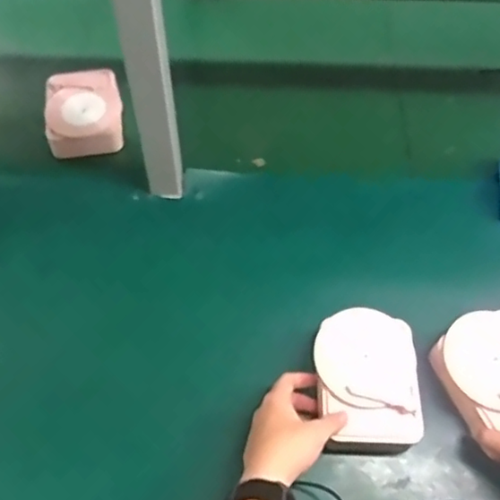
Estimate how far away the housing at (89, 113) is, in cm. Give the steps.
Edges: (83, 70), (83, 156)
True size ≈ 12.0 cm
Apparent size = 156 - 70 = 86 px
Focal length ≈ 590 px
Depth = focal length × true size / apparent size = 590 × 12.0 / 86 = 82.3 cm
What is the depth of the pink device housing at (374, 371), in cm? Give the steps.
Edges: (368, 307), (368, 454)
True size ≈ 15.1 cm
Apparent size = 454 - 307 = 147 px
Depth = focal length × true size / apparent size = 590 × 15.1 / 147 = 60.6 cm
